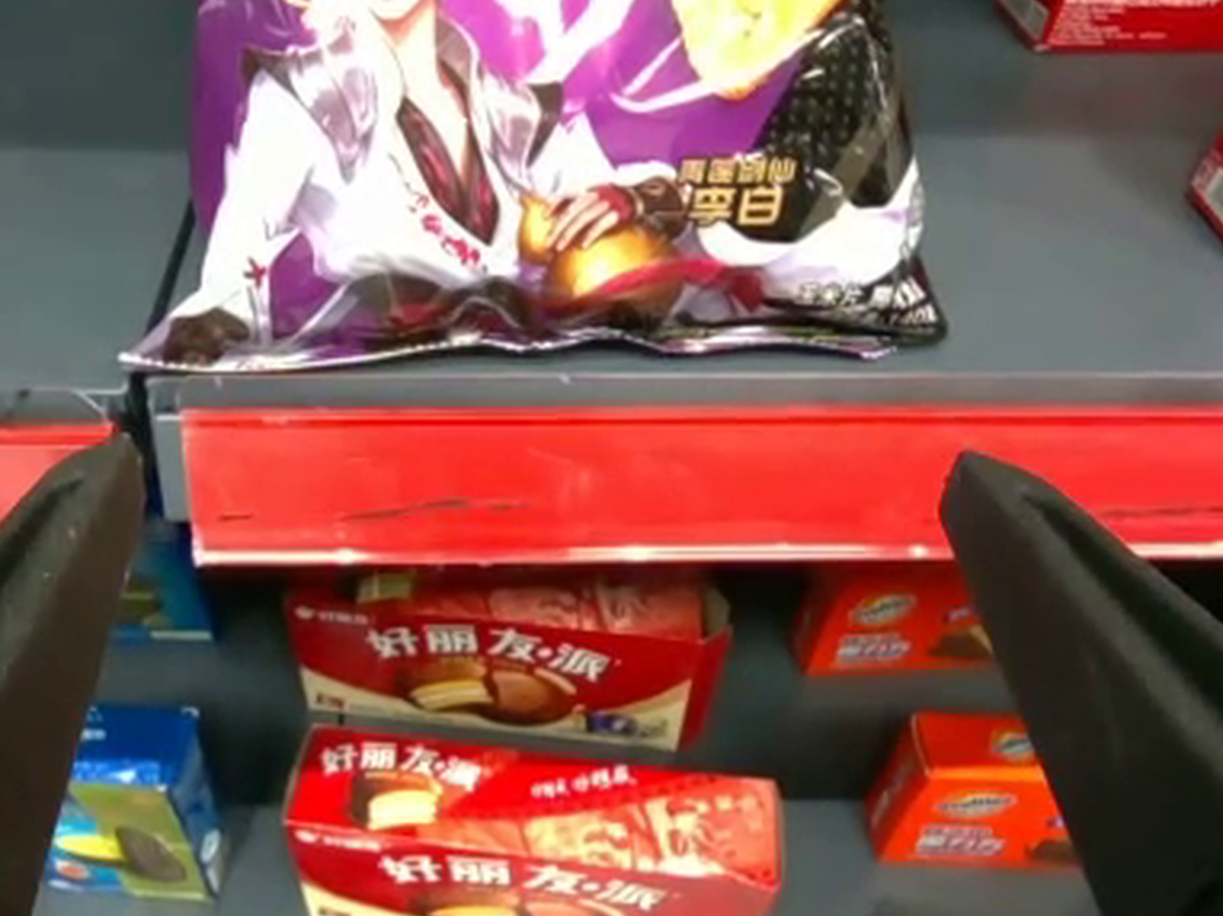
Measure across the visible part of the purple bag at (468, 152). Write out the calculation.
Real size ≈ 15.6 cm
Edges: (193, 152), (910, 152)
Size in the image = 910 − 193 = 717 px
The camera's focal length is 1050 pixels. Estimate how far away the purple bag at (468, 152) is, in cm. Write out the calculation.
Depth = focal length × real size / size in the image = 1050 × 15.6 / 717 = 22.8 cm
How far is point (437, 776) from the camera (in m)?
0.49
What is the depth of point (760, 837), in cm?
47.5
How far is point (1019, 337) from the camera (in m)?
0.26
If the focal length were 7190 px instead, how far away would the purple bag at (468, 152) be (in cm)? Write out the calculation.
Depth = focal length × real size / size in the image = 7190 × 15.6 / 717 = 156.4 cm
